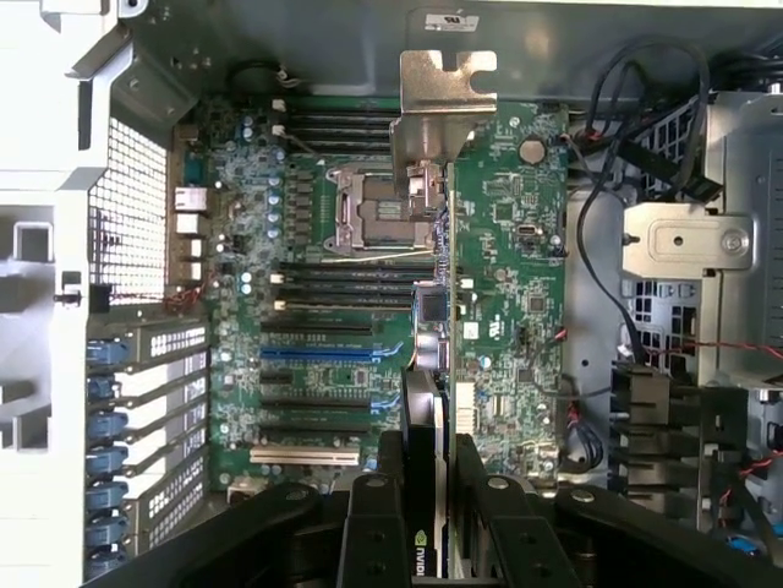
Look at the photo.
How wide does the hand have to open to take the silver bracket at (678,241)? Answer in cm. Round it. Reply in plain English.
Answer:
Probably around 5 cm.
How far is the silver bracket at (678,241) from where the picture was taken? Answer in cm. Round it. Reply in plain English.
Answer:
31 cm.
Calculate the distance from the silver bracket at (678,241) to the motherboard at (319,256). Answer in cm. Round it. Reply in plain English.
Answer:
My estimate is 25 cm.
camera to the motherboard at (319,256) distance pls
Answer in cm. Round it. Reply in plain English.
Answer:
Estimated at 39 cm.
